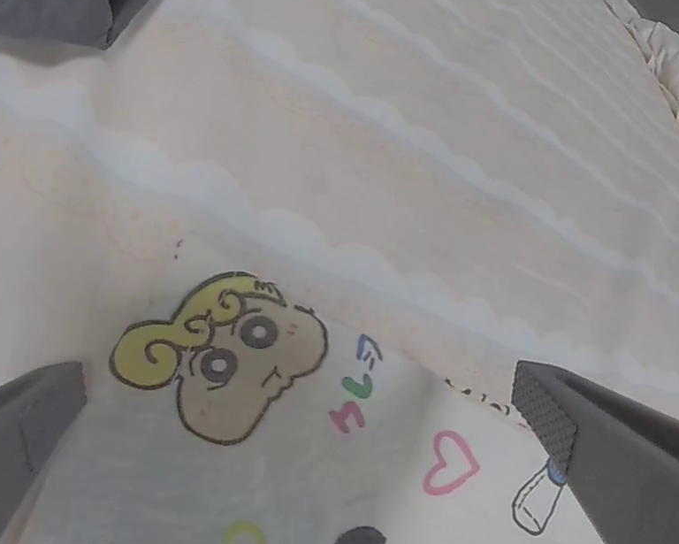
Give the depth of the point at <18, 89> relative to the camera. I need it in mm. 103 millimetres
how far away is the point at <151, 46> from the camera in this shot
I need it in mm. 134 millimetres
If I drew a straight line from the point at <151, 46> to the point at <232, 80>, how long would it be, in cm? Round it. 3 centimetres
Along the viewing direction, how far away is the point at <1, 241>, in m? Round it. 0.09 metres
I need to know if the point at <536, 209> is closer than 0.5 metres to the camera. yes
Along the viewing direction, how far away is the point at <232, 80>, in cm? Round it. 15 centimetres
